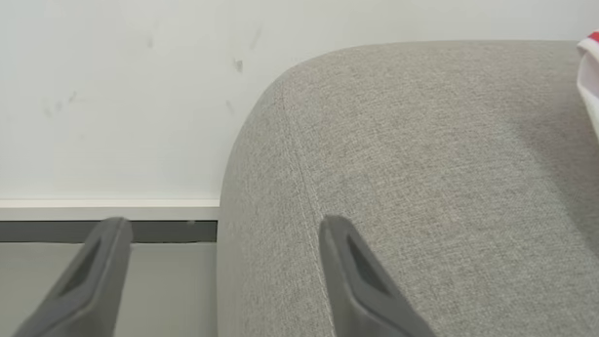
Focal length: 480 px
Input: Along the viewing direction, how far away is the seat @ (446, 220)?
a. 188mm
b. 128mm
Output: a. 188mm
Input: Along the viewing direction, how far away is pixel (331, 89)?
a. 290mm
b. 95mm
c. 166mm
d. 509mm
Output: a. 290mm
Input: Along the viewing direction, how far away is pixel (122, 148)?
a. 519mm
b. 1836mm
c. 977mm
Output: a. 519mm
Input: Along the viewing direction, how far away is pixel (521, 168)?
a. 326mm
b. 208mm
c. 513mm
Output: b. 208mm
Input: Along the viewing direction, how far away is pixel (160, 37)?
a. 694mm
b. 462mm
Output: b. 462mm
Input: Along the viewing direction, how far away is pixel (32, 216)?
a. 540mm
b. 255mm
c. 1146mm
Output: a. 540mm
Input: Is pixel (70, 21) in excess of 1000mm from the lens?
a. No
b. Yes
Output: a. No
